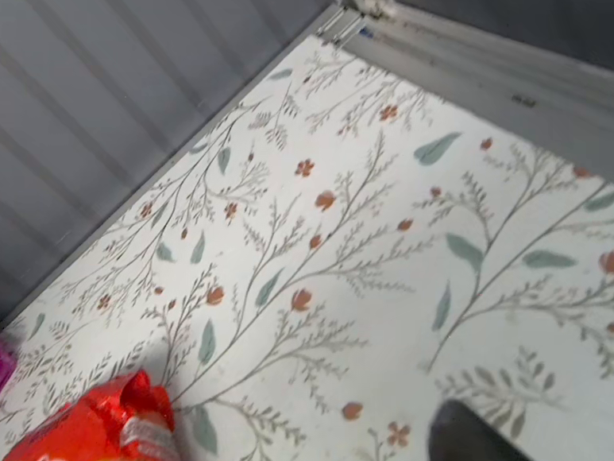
depth at the spot at x=251, y=337: 38.2 centimeters
the spot at x=172, y=363 distance from lens: 40.4 centimeters
estimated depth of the spot at x=414, y=9: 55.3 centimeters
camera distance the spot at x=273, y=280 minus the spot at x=380, y=431: 8.3 centimeters
the spot at x=457, y=234 range from camera: 35.3 centimeters
the spot at x=251, y=337 → the spot at x=414, y=9 length: 35.4 centimeters
